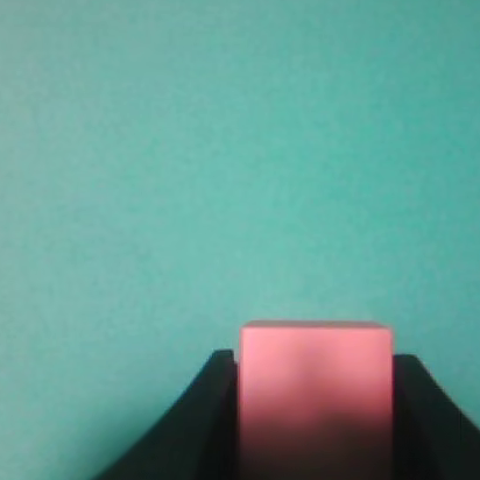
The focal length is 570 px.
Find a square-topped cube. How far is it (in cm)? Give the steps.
Position in the image: (315, 379)
Endpoints: (239, 406), (392, 406)
Span in pixels = 392 - 239 = 153 px
Actual span ~ 2.9 cm
Depth = focal length * actual span / span in pixels = 570 * 2.9 / 153 = 10.8 cm
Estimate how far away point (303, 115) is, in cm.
14.3
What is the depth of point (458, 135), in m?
0.144
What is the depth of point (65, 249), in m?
0.138
